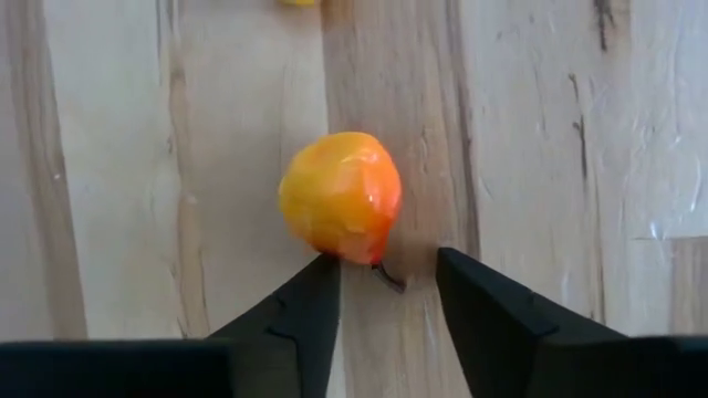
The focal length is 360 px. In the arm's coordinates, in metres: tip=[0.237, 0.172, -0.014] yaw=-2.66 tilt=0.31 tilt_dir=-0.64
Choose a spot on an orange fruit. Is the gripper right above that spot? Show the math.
Orange fruit: pixel (340, 184)
Where the gripper would land: (395, 259)
Gap right in the picture ≈ -0.011 m
Gap up in the picture ≈ 0.025 m
Picture right, in the arm's axes = (cos(yaw), sin(yaw)) = (cos(-2.66), sin(-2.66)) = (-0.886, -0.463)
Picture up, in the arm's axes = (-sin(yaw), cos(yaw)) = (0.463, -0.886)
Move = gap right × picture right + gap up × picture up = -0.011 × (-0.886, -0.463) + 0.025 × (0.463, -0.886) = (0.021, -0.017) m
Goal = tip + move = (0.237, 0.172) + (0.021, -0.017) = (0.258, 0.155) m
Distance to move = √(0.021² + (-0.017)²) = 0.027 m
Lined up (within 0.02 m)? 0.027 ≥ 0.02, so no
